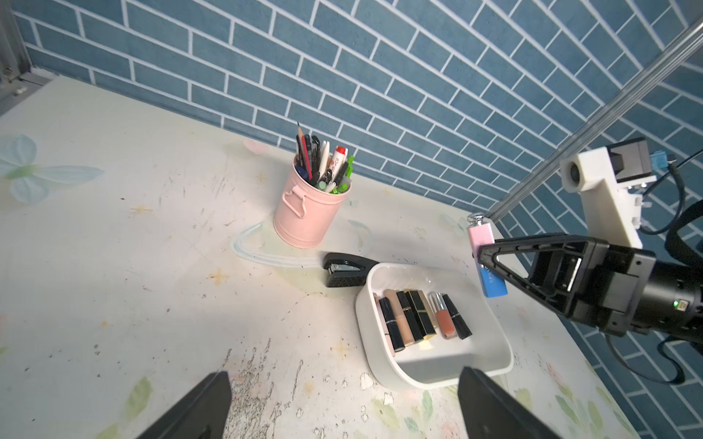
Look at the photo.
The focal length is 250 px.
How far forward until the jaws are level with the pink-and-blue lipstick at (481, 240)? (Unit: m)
Around 0.147 metres forward.
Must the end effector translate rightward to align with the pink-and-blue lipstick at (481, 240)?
yes
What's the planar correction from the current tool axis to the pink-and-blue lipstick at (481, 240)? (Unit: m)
It's 0.133 metres right and 0.023 metres down in the gripper's frame.
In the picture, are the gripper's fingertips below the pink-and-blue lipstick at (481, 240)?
Yes.
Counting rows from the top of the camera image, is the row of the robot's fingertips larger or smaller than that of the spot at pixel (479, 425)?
The row number is smaller for the robot's fingertips.
